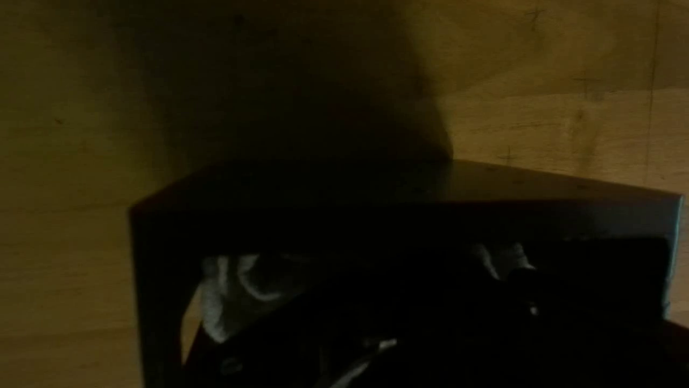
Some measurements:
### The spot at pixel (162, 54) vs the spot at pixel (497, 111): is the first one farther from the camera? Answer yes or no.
No.

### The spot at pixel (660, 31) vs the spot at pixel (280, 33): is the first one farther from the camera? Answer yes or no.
Yes.

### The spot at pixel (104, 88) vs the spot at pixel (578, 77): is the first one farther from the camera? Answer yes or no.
No.

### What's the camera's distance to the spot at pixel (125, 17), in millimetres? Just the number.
187

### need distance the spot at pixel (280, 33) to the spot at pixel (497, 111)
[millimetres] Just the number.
127

